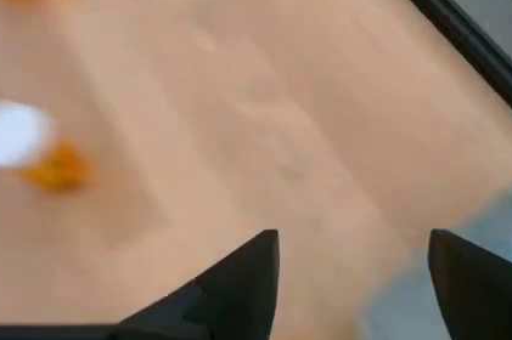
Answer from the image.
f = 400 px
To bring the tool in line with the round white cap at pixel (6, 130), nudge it left.
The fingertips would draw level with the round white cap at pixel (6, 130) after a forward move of 142 millimetres.
